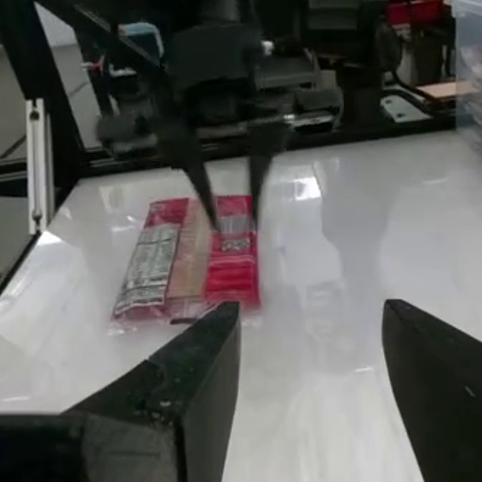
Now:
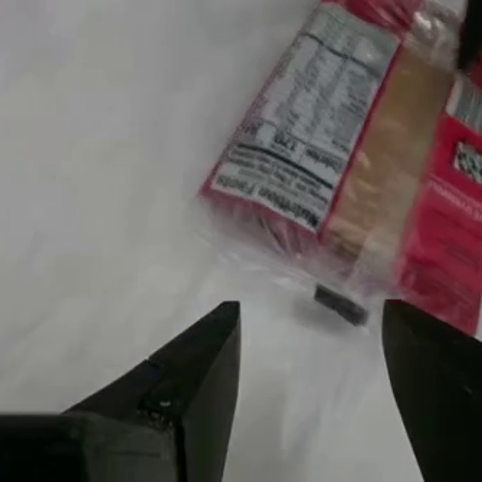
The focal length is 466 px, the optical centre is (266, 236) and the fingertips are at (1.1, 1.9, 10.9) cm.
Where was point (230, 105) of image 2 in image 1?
[115, 286]
